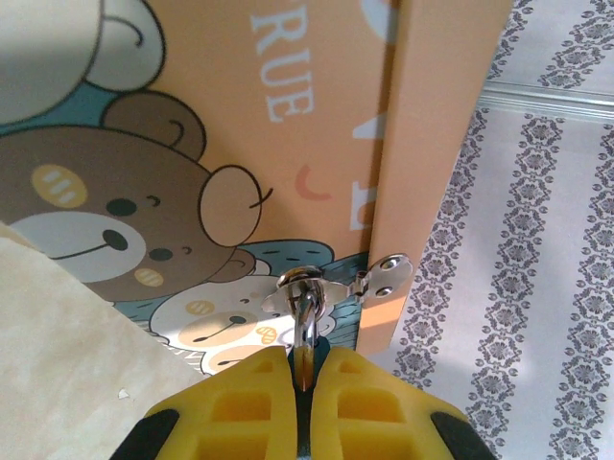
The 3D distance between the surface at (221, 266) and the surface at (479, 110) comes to 80 cm.
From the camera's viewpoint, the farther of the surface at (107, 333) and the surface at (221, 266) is the surface at (107, 333).
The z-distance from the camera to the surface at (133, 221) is 7 cm.
